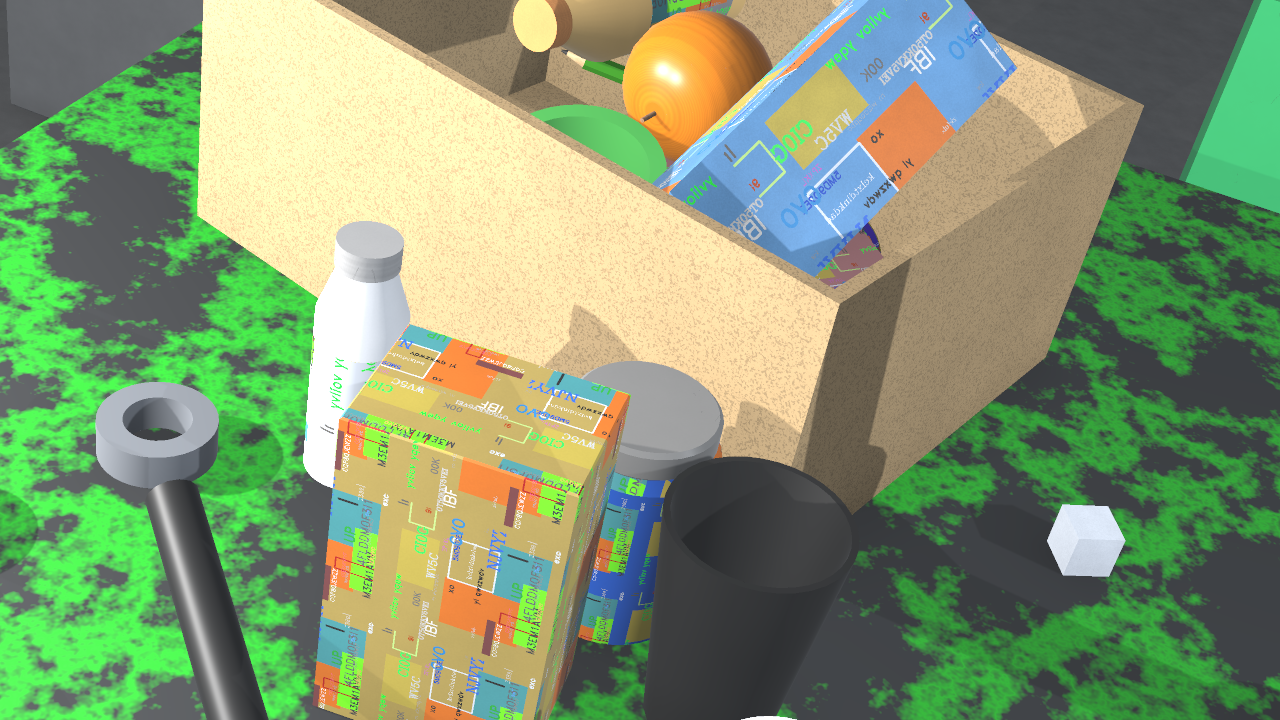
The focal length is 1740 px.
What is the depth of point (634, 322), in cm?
80.2
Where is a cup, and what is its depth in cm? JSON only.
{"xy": [729, 621], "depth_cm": 67.5}
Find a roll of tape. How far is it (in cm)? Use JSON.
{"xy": [156, 412], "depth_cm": 83.6}
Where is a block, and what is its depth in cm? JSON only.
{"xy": [1085, 540], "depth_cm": 85.9}
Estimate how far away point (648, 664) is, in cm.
73.6
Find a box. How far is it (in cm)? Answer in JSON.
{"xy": [462, 534], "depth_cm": 64.5}
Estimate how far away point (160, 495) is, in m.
0.70
